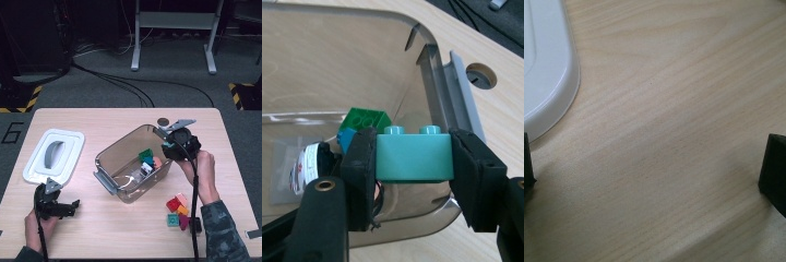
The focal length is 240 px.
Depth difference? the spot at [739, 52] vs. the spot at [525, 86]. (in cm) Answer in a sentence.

The spot at [739, 52] is more remote from the camera than the spot at [525, 86] by 3.8 cm.

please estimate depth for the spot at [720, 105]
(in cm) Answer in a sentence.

Measured from the camera, the spot at [720, 105] is 12.0 cm away.

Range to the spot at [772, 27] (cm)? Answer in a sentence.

In camera coordinates, the spot at [772, 27] has a depth of 14.8 cm.

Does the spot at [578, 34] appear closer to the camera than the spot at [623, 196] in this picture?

no

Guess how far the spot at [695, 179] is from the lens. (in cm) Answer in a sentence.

Seen from the camera, the spot at [695, 179] lies at a depth of 10.2 cm.

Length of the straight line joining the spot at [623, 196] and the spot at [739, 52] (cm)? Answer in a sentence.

The real-world distance between the spot at [623, 196] and the spot at [739, 52] is approximately 10.0 cm.

